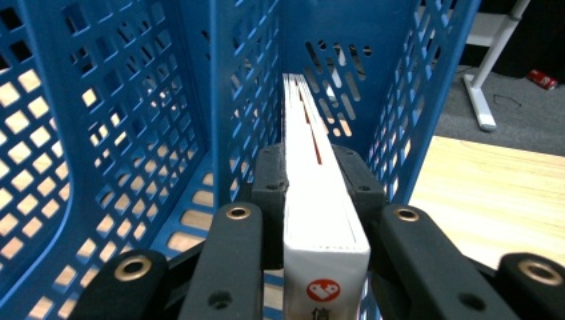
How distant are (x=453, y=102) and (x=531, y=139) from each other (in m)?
0.358

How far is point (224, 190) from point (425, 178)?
23.4cm

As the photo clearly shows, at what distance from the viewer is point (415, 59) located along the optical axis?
144 mm

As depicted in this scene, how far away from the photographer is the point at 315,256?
0.209 ft

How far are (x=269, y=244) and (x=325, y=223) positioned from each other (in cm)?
2.1

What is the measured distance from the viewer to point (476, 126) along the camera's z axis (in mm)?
1319

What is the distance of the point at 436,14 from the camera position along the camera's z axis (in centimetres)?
11.7

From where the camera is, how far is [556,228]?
0.259 m

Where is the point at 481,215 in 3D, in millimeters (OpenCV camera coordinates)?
(185, 52, 267)

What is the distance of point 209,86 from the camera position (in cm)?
25.6

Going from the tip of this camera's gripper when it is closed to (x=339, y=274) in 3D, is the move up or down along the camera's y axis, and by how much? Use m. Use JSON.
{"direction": "down", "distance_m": 0.019}

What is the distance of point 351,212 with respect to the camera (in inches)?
2.85

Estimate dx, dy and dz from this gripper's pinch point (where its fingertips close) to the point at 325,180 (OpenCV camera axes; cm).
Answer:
(0.4, -0.1, -2.8)

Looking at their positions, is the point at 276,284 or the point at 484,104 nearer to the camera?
the point at 276,284

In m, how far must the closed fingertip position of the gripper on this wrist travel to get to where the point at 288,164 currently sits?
0.022

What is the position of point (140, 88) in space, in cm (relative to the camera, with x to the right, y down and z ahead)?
(-9.4, -4.7, 19.2)

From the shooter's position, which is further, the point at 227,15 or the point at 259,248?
the point at 227,15

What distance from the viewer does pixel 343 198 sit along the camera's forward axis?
7.7cm

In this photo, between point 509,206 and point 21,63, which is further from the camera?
point 509,206

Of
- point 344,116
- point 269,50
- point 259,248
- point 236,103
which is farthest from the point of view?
point 344,116

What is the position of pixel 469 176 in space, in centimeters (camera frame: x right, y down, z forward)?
(19.5, 1.8, 30.0)

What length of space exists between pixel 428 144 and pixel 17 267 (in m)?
0.288

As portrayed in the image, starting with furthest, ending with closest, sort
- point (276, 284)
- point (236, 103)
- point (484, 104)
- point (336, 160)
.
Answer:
point (484, 104) > point (276, 284) > point (236, 103) > point (336, 160)

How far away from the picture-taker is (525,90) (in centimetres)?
153.8

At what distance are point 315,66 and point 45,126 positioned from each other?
210 mm

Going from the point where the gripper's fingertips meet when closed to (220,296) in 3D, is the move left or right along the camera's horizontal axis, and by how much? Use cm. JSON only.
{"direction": "left", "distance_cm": 2.0}

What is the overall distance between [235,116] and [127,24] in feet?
0.323
